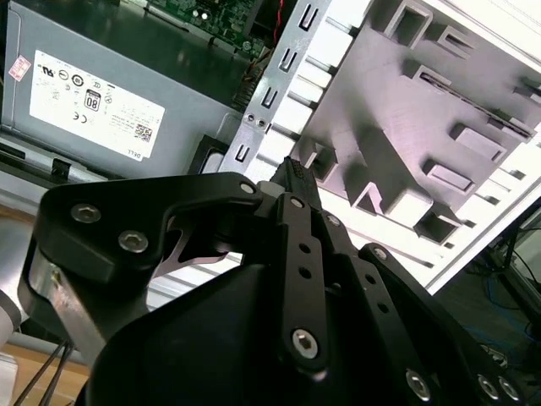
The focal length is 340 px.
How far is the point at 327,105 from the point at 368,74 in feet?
0.162

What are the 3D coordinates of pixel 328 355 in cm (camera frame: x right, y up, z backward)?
(1.2, -3.1, -6.6)

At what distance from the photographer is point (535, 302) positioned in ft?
3.417

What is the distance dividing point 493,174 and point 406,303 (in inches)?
14.37

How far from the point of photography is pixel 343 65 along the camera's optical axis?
0.329 meters

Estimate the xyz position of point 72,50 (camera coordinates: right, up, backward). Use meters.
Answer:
(-0.112, 0.085, -0.188)

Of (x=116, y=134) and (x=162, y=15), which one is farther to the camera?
(x=162, y=15)

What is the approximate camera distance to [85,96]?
20.1cm

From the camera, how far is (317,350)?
0.066 m

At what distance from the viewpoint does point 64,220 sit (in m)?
0.073

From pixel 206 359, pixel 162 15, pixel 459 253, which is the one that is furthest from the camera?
pixel 459 253

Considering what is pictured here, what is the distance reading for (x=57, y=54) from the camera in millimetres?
189

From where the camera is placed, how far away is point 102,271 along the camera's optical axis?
0.234ft

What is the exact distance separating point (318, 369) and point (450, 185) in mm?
375

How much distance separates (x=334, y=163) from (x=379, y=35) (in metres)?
0.127

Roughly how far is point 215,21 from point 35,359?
0.689 metres

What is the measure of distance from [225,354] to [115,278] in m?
0.029

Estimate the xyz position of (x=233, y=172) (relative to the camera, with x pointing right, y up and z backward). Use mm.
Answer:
(-13, 10, -124)

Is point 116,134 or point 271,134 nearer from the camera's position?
point 116,134

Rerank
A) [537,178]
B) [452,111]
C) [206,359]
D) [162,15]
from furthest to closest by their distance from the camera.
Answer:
[537,178], [452,111], [162,15], [206,359]

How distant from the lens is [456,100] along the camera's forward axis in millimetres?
340

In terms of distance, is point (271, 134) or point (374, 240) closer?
point (271, 134)

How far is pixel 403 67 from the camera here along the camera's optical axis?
326 millimetres
